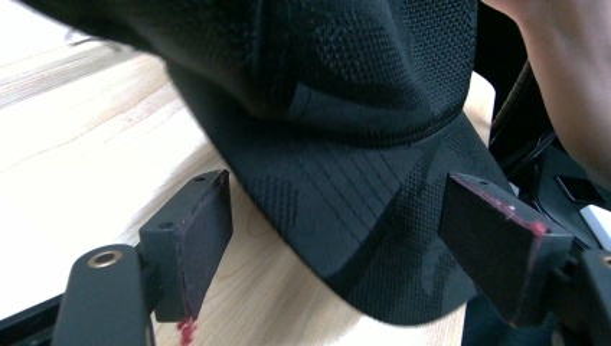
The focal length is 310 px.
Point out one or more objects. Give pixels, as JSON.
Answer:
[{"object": "brim", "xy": [346, 216]}]

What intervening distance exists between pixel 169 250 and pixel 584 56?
244 millimetres

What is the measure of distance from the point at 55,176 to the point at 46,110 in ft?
0.16

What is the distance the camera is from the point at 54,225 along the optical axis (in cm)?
16.2

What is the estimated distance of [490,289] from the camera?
8.4cm

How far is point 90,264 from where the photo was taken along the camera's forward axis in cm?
6.3

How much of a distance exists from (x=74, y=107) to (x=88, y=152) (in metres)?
0.04

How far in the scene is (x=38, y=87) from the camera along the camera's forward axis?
197 millimetres

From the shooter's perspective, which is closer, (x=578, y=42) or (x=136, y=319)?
(x=136, y=319)

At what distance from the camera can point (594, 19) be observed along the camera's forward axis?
7.08 inches

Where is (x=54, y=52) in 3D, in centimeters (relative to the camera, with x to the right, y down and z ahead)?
(-17.7, -8.5, 21.9)

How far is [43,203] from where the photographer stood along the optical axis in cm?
16.4

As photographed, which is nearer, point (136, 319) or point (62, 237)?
point (136, 319)

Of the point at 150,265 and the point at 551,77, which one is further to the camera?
the point at 551,77

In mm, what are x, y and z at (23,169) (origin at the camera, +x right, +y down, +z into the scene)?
(-151, -2, 166)

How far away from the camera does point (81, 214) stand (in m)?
0.17

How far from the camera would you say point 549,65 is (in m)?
0.20
